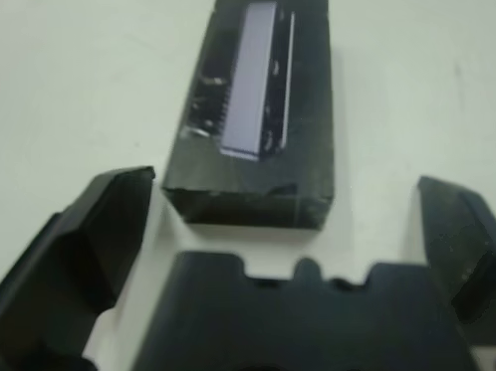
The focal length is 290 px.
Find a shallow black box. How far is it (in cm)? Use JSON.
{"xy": [276, 182], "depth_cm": 9.4}
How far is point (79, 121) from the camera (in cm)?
13.6
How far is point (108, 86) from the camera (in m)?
0.147
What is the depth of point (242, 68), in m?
0.116
